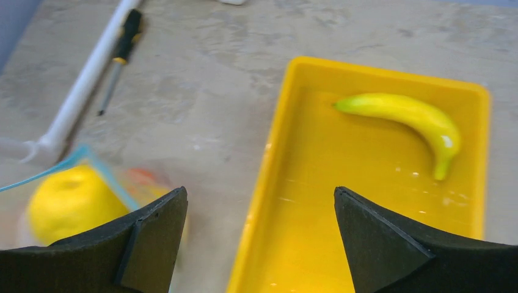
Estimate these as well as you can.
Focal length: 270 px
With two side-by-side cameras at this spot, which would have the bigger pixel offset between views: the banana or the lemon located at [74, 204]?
The lemon

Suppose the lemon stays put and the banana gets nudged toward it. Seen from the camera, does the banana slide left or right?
Left

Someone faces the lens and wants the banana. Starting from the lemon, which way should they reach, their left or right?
Left

